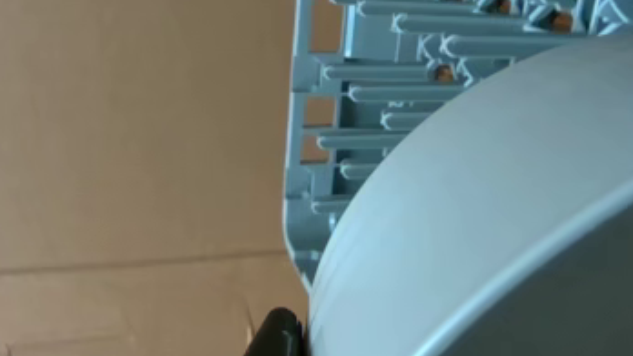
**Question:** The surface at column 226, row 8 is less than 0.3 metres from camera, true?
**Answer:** No

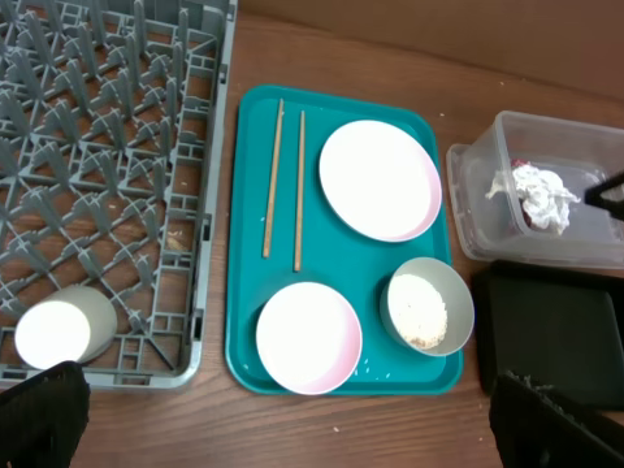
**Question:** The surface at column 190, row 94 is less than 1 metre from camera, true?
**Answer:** Yes

